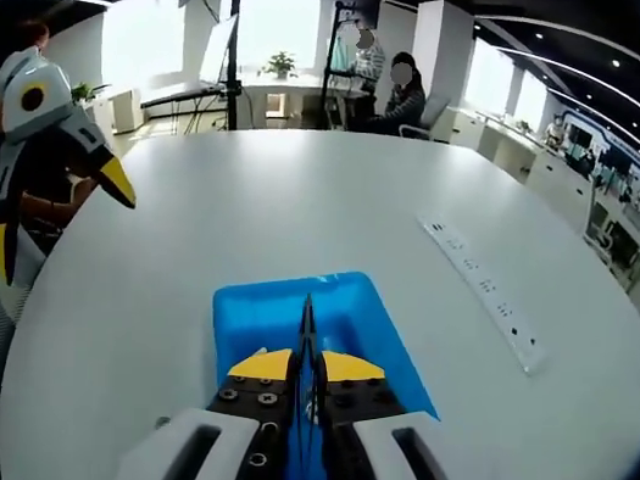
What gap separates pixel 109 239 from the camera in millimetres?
265

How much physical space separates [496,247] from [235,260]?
0.390m

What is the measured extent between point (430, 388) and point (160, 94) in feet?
3.209

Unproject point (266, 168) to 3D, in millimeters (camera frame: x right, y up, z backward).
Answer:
(-99, 133, -461)

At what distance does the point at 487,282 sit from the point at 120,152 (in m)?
3.487

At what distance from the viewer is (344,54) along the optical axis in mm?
1459

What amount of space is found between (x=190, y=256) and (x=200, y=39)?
4433mm

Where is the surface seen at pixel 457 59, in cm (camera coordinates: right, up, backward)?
(223.8, 285.0, -290.7)

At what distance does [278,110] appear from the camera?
344.1cm

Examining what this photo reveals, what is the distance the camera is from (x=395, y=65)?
1671mm

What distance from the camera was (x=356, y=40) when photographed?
4.714 ft

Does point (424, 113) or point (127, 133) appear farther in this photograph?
point (127, 133)

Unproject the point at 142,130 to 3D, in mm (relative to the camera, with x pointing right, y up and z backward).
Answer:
(-2686, 1660, -2972)

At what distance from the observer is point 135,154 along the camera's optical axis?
0.493 m

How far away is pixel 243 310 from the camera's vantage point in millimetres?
188

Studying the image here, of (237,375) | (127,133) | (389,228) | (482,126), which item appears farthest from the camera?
(127,133)

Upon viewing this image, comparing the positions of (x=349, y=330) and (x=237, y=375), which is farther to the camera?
(x=349, y=330)

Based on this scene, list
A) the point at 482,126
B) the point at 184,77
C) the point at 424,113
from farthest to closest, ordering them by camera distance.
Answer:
the point at 184,77, the point at 482,126, the point at 424,113

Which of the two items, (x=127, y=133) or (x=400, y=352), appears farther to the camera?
(x=127, y=133)

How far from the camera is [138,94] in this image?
111.80 inches

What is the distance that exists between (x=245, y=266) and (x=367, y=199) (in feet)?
0.763

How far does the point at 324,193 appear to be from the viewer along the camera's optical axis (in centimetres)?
40.9

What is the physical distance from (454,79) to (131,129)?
5171 mm
